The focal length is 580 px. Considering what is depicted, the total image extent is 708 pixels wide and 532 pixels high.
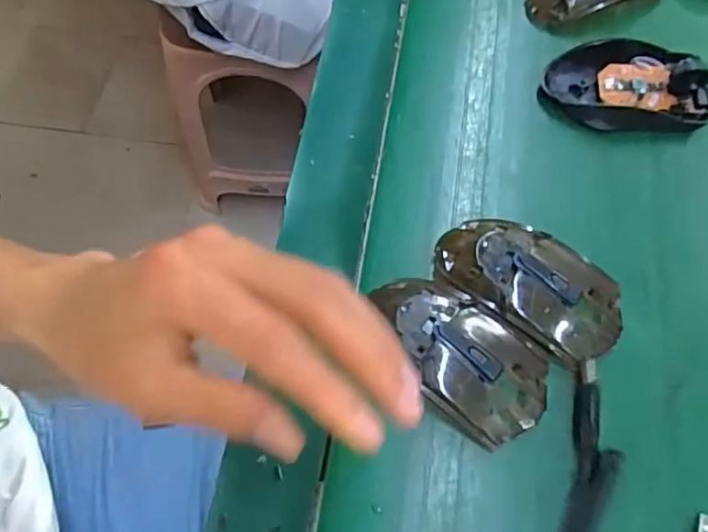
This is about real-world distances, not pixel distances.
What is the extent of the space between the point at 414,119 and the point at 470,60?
2.50 inches

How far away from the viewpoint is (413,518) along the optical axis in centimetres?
29.7

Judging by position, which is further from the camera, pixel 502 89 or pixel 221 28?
pixel 221 28

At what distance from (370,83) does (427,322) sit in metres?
0.191

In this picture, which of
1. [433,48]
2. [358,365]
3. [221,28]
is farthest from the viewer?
[221,28]

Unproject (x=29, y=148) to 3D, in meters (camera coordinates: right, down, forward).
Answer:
(-0.777, -0.282, 1.388)

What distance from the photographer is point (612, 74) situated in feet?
1.303

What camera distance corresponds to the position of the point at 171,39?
87.2cm

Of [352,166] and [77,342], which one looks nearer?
[77,342]

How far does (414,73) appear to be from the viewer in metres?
0.425

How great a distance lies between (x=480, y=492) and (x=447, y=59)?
0.990 ft

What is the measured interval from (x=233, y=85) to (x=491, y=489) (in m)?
1.230

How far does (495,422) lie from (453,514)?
51mm

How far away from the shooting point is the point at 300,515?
0.293m

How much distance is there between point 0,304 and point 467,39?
356 millimetres

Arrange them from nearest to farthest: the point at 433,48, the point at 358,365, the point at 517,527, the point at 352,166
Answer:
1. the point at 358,365
2. the point at 517,527
3. the point at 352,166
4. the point at 433,48

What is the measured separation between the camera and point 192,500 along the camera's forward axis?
425 millimetres

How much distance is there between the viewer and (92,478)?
430mm

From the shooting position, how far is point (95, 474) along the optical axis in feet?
1.409

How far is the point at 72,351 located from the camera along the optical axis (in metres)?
0.228

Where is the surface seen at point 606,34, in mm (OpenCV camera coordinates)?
(179, -164, 411)

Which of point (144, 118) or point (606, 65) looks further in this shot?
point (144, 118)

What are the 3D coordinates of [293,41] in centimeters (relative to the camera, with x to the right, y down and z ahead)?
(-8.3, -30.9, 79.8)
